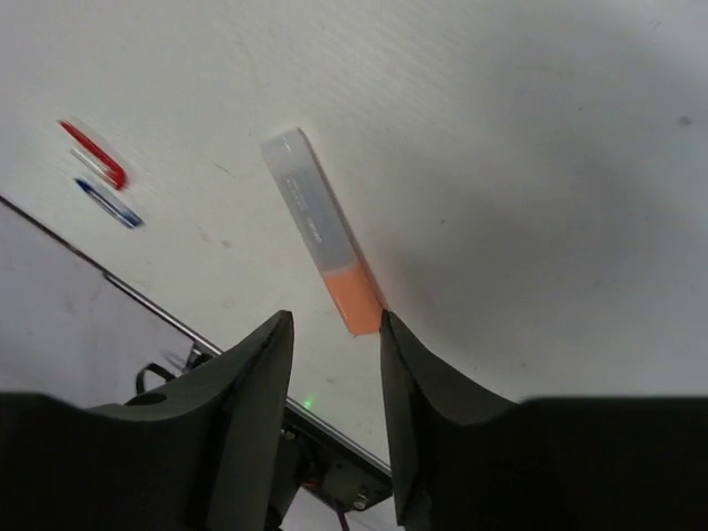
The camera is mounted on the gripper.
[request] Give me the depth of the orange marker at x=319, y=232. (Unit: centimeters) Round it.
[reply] 22
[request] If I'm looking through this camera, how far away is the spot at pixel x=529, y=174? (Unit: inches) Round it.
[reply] 7
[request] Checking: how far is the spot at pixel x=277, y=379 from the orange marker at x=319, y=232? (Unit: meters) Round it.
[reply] 0.11
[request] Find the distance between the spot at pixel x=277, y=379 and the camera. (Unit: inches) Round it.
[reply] 5
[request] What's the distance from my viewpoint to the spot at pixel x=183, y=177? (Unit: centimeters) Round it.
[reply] 26
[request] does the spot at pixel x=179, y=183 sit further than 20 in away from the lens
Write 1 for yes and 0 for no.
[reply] 0
